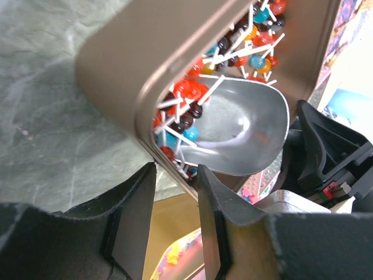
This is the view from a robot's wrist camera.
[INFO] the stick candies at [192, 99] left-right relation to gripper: Right.
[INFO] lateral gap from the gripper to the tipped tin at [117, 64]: Left by 1 inch.
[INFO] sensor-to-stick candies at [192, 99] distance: 7 inches.
